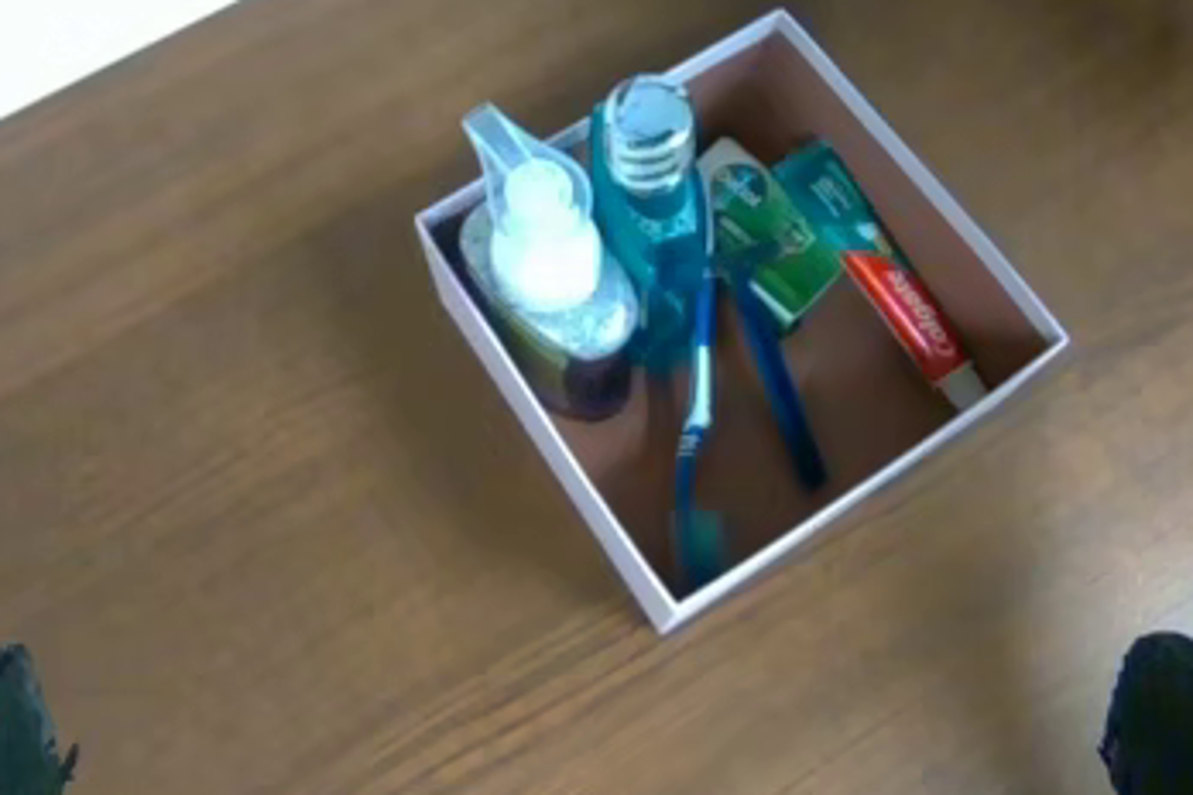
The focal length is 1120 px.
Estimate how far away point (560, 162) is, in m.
0.39
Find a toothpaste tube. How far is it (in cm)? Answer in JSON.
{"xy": [817, 183], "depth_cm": 51.7}
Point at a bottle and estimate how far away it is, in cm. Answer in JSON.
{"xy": [550, 282], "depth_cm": 41.1}
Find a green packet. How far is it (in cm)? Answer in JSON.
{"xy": [766, 231], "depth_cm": 52.4}
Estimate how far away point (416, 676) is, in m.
0.48
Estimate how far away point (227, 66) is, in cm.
60.2
